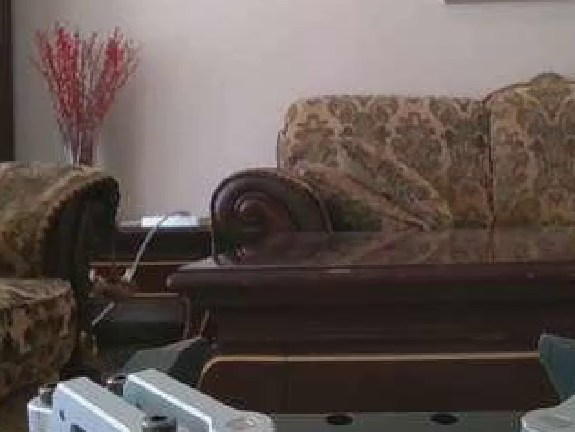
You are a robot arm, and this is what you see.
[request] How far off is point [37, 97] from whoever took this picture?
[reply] 9.6 ft.
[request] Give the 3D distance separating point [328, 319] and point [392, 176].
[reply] 4.2 ft.
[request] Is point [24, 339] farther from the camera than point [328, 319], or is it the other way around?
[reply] Point [24, 339].
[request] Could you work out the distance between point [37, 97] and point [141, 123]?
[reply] 1.4 ft.
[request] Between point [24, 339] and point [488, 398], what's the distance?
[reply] 2.4 ft.
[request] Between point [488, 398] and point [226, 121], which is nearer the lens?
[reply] Point [488, 398].
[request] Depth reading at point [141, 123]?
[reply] 9.5 ft.
